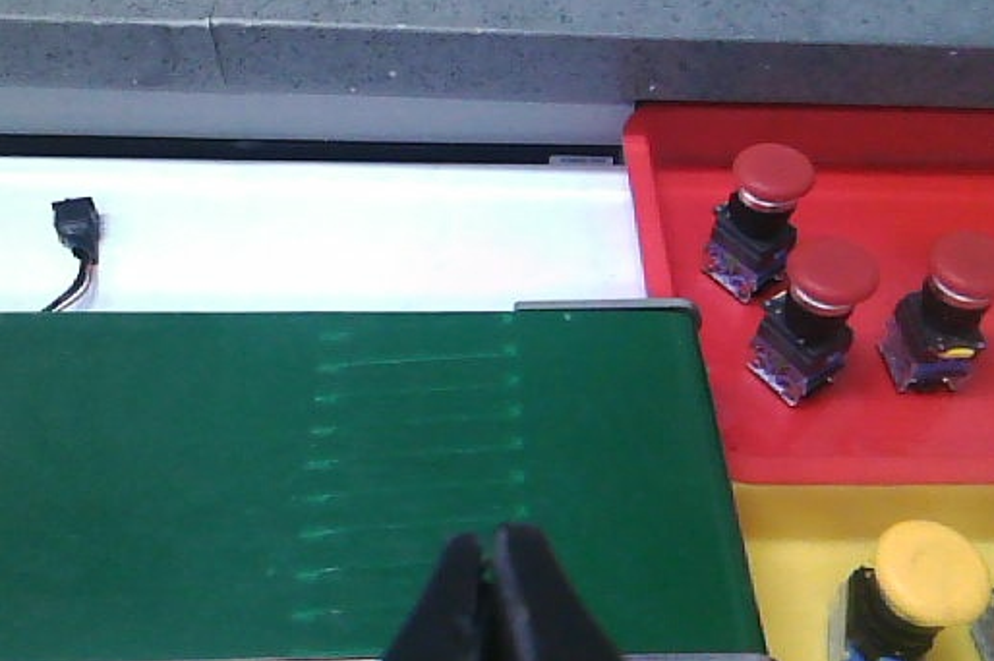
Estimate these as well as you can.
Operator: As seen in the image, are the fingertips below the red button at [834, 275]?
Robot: Yes.
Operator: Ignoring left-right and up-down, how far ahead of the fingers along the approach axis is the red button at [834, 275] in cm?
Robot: About 29.1 cm.
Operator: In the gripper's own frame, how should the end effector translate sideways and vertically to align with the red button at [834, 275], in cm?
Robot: 14.1 cm right, 4.3 cm down.
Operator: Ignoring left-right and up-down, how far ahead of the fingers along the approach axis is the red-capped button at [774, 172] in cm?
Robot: About 34.7 cm.
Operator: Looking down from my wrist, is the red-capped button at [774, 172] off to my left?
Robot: No.
